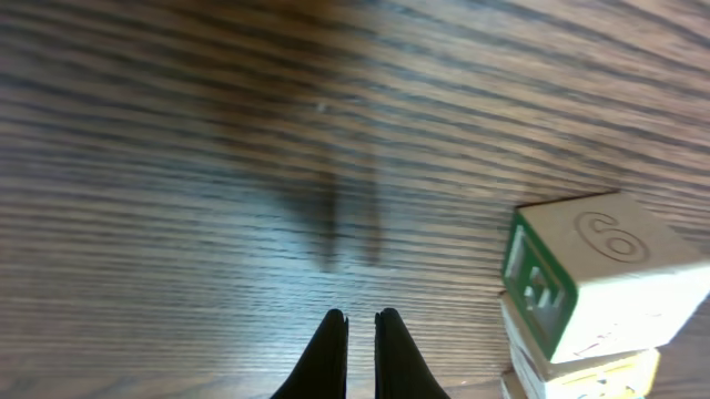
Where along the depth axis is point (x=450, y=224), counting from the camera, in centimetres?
Looking through the camera, point (x=450, y=224) is about 9.9 cm away.
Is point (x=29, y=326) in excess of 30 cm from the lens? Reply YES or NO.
NO.
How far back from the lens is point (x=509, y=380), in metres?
The z-distance from the camera to point (x=509, y=380) is 0.157 m.
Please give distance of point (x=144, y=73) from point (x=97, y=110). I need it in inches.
As the crow flies, point (x=144, y=73) to point (x=97, y=110) is 0.5 in.
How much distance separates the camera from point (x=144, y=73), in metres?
The range from the camera to point (x=144, y=73) is 0.067 m.
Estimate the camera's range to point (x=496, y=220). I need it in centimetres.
From where the picture was taken, point (x=496, y=220) is about 10.0 cm away.
